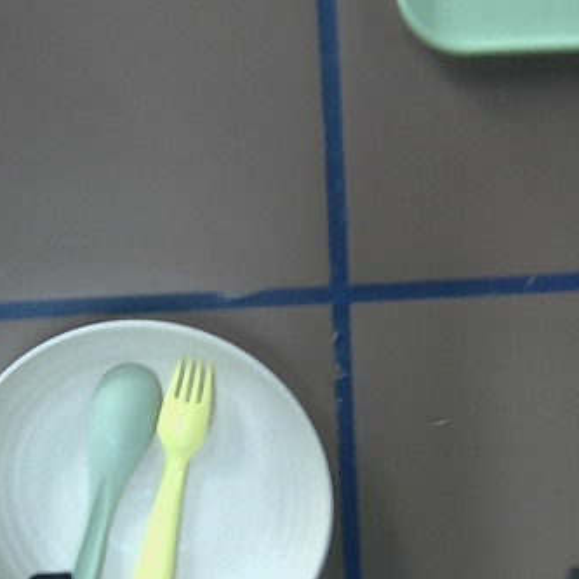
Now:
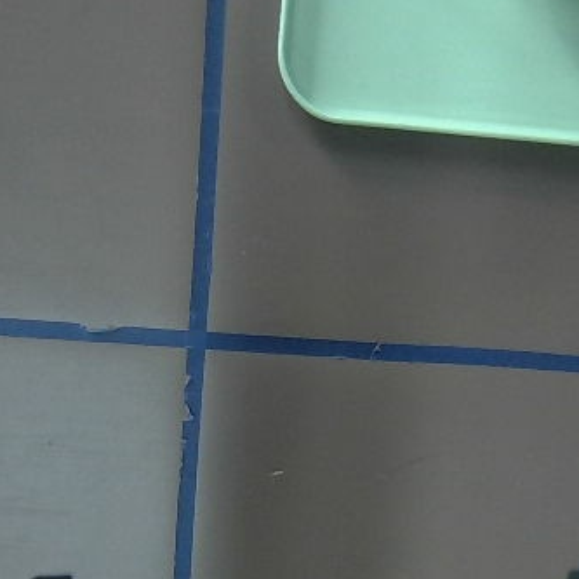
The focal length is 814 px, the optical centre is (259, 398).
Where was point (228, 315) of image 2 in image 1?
[369, 265]
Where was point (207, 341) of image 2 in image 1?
[351, 294]
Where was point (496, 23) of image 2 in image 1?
out of view
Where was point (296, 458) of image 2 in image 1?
[455, 405]
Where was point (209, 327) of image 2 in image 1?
[351, 280]
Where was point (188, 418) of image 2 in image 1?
[340, 375]
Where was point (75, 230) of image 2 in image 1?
[206, 194]
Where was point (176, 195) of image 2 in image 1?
[306, 145]
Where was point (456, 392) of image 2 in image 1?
out of view
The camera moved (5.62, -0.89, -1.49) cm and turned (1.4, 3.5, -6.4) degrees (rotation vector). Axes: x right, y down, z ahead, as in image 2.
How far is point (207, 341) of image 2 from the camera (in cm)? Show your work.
Same point in image 1: (351, 294)
Lens distortion: small
With the camera's turn undone = (351, 294) rotated by (-1.4, -3.5, 6.4) degrees = (311, 323)
Disparity in x = 311 - 207 = 104 px
Pixels from centre = 311 - 259 = 52 px
Depth = (focal length × move right - pixels from centre × move ahead) / disparity = (814 × 5.62 - 52 × (-1.49)) / 104 = (4574.68 - (-77.48)) / 104 = 4652.16 / 104 = 44.7 cm
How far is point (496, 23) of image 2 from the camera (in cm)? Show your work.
Same point in image 1: out of view, so can't triangulate
Depth by eye ≈ 41.5 cm
